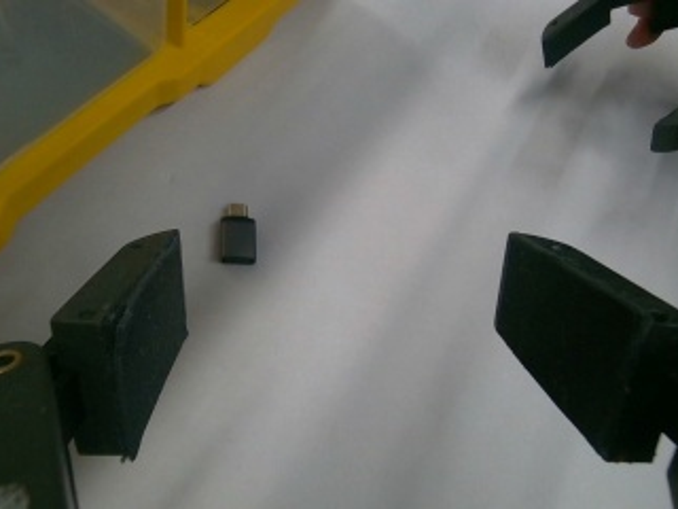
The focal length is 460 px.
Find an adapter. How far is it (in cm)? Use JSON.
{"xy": [238, 234], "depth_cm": 18.6}
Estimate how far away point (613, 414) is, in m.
0.073
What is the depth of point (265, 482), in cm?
15.6
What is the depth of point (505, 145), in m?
0.255
